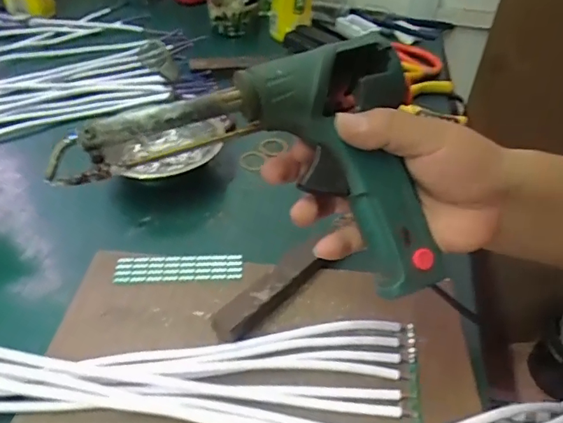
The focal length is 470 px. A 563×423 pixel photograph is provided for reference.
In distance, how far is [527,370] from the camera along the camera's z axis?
111.8cm

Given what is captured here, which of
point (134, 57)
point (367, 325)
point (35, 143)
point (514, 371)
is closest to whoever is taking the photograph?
point (367, 325)

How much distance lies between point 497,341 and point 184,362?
1.01 metres

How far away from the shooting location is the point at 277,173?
0.27m

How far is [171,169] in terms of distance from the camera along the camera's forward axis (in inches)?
18.51

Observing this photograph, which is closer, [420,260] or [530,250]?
[420,260]

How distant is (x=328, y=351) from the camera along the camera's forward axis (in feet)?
1.09

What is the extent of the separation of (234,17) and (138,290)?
45.9 centimetres

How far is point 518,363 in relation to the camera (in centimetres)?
111.9

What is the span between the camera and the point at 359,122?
0.24m

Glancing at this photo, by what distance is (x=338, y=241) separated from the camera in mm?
250

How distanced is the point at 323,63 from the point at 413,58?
429mm

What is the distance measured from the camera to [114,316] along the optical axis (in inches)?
13.95

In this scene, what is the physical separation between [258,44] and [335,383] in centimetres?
55.9

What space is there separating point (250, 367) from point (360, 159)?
0.539 ft

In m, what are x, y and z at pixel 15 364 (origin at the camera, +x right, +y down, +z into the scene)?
(-0.167, 0.096, 0.293)

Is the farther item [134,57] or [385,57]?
[134,57]

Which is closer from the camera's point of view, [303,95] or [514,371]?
[303,95]

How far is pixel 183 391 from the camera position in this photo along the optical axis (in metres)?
0.30

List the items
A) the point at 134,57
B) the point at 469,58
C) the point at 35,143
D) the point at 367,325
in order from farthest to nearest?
1. the point at 469,58
2. the point at 134,57
3. the point at 35,143
4. the point at 367,325

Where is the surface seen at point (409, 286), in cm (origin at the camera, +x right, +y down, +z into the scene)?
(7.1, 4.2, 25.6)

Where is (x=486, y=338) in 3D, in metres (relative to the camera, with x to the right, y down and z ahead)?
(0.488, 0.303, 1.111)

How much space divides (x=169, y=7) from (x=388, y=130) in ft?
2.47
